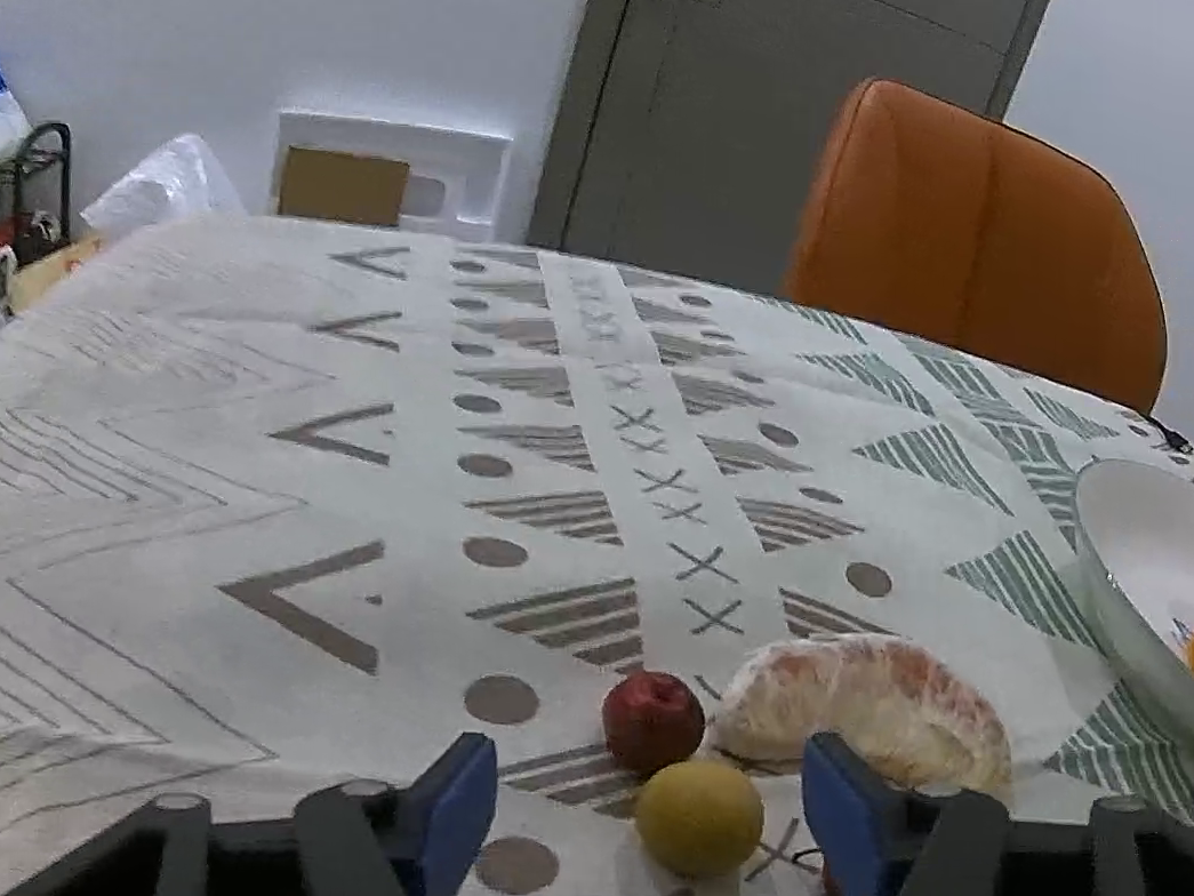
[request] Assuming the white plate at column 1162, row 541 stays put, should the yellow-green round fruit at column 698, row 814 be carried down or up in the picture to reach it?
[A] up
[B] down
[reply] A
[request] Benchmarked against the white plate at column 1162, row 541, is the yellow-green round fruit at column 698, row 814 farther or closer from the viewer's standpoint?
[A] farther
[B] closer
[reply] B
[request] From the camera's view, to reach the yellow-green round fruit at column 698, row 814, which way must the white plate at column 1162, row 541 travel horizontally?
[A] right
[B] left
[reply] B
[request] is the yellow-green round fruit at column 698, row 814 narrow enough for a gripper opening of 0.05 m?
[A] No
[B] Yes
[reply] B
